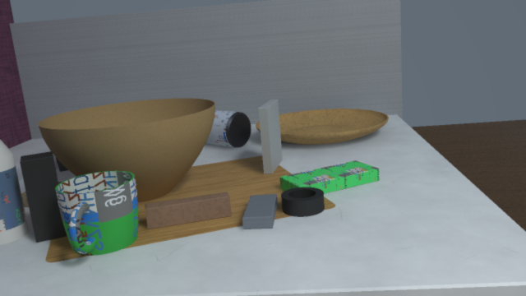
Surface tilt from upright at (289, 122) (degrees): 63°
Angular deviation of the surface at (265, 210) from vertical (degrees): 90°
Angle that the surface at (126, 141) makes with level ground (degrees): 74°
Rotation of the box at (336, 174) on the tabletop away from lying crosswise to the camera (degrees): 25°
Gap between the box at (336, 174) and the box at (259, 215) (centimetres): 3.0 centimetres
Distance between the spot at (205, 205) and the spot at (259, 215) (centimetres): 7.0 centimetres
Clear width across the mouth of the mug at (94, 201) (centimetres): 7.6 centimetres
